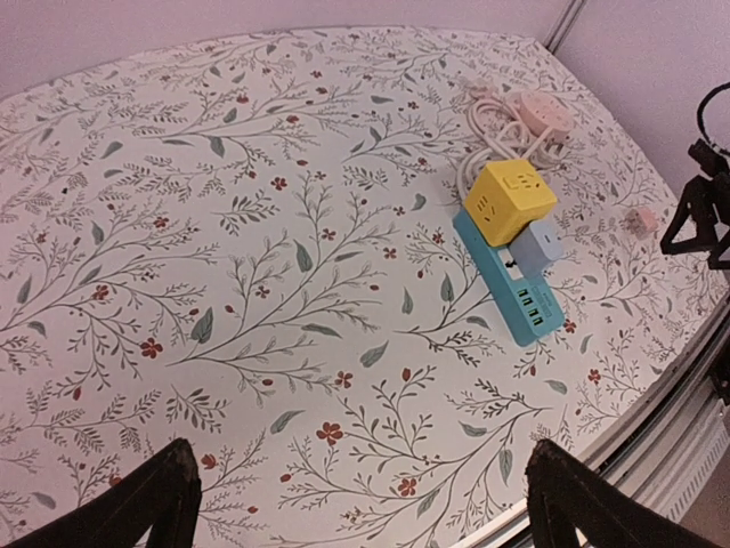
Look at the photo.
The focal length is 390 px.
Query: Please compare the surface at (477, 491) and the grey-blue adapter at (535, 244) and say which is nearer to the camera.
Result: The surface at (477, 491), by the look of it.
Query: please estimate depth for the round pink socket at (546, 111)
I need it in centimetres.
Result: The camera is 53.5 centimetres from the round pink socket at (546, 111).
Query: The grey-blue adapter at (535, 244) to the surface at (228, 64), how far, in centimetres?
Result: I'd say 46.3 centimetres.
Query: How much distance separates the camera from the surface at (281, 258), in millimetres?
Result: About 353 millimetres.
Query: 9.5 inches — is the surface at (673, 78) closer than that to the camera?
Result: No.
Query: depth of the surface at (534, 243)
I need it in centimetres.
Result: Somewhere near 33.7 centimetres.
